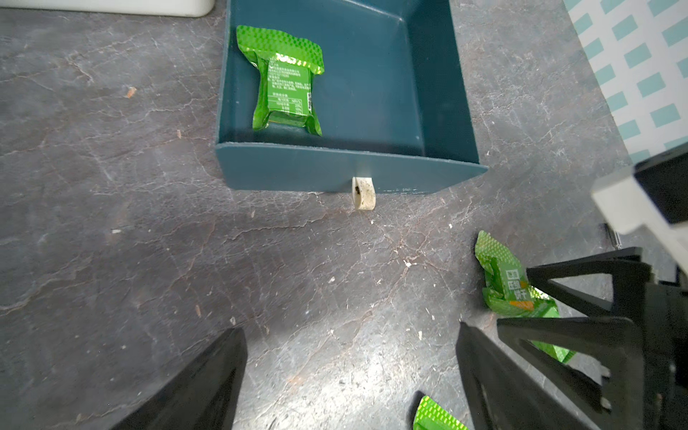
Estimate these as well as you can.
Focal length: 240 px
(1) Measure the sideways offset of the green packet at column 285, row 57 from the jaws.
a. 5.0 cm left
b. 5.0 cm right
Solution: a.
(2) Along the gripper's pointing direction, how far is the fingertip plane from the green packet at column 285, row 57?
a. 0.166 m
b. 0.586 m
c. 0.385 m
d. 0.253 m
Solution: a.
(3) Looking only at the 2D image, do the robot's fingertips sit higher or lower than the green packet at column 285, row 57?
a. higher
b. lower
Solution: b.
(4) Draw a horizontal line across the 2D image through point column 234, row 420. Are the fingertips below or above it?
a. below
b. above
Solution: b.
